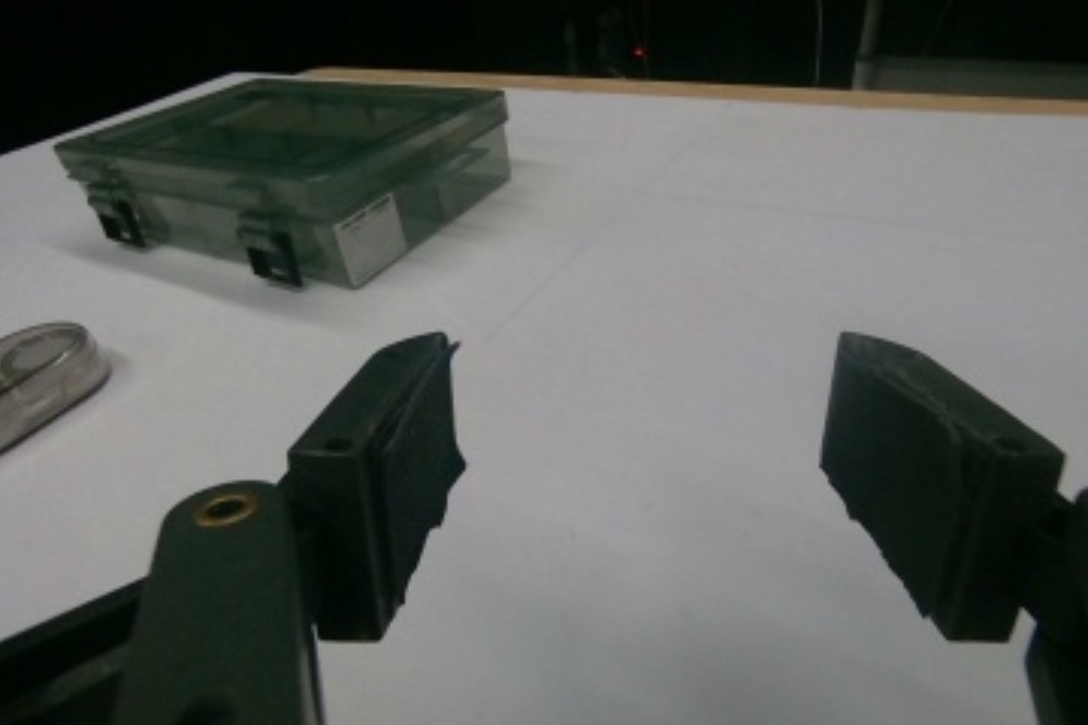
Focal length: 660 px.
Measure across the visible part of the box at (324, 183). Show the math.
Actual size ≈ 20.9 cm
Edges: (66, 171), (489, 192)
Size in pixels = √((489 − 66)² + (192 − 171)²) = 424 px
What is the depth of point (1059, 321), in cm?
22.6
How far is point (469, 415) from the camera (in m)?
0.21
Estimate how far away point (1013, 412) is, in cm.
19.4
